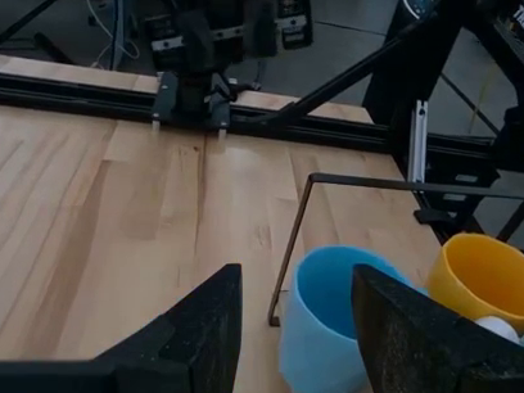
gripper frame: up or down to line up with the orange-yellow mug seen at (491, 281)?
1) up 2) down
2

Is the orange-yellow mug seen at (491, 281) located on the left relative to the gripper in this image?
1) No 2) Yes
1

